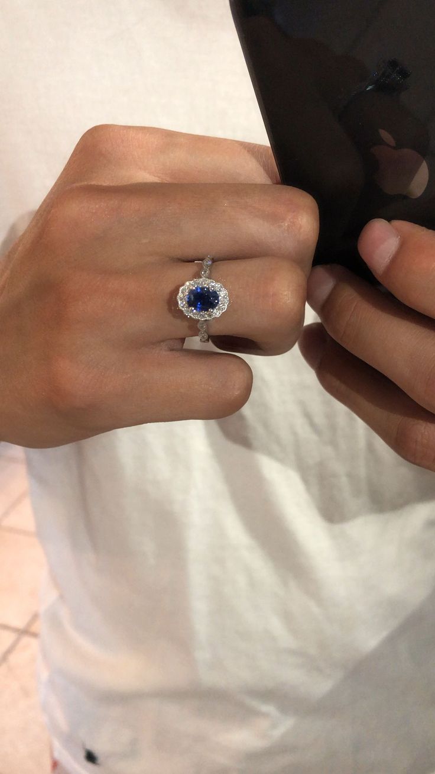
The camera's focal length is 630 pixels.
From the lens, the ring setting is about 13.7 cm away.
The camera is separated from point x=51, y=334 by 15.0 cm.
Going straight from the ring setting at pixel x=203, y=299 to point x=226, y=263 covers 1.1 cm.
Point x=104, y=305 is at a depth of 14.2 cm.
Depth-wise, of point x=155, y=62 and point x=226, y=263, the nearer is point x=226, y=263.
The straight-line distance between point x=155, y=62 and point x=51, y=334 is 10.2 cm.
